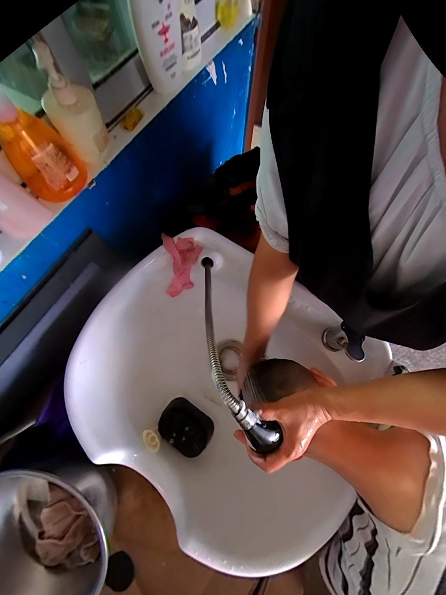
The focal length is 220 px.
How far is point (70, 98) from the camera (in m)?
0.325
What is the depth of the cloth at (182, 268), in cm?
55.1
